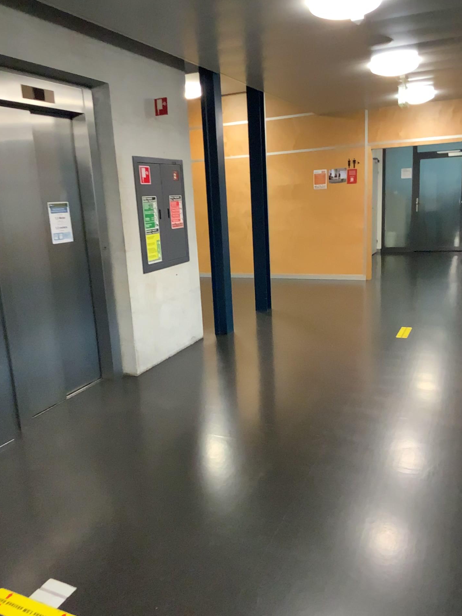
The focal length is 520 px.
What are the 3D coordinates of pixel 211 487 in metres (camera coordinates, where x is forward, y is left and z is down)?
(2.62, 0.10, 0.90)

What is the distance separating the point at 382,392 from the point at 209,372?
56.1 inches

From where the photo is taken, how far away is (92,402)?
3811 millimetres

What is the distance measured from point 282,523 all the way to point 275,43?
3.37 metres

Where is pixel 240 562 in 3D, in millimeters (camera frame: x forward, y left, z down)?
(2068, -39, 1013)

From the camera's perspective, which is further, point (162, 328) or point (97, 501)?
point (162, 328)

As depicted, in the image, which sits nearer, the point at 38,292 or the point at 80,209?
the point at 38,292

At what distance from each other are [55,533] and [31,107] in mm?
2652

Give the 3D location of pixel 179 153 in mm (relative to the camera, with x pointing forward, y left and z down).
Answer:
(4918, 487, -1473)

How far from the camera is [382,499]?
2.44 meters

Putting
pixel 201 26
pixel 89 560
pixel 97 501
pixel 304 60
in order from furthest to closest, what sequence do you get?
pixel 304 60 → pixel 201 26 → pixel 97 501 → pixel 89 560

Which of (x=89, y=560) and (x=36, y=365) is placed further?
(x=36, y=365)

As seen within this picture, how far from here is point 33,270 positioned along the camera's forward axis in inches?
140

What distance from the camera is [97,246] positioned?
4145 millimetres

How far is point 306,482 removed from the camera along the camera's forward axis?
2.62 metres

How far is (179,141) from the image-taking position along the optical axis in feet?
16.1

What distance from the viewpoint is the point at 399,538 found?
7.10ft

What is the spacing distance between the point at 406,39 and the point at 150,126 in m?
2.14

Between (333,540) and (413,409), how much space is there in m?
1.48

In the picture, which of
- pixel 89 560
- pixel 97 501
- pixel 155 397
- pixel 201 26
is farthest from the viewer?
pixel 155 397

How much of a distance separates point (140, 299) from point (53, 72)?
1.84 metres

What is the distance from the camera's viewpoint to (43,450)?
10.1 feet

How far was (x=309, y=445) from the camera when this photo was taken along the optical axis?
118 inches
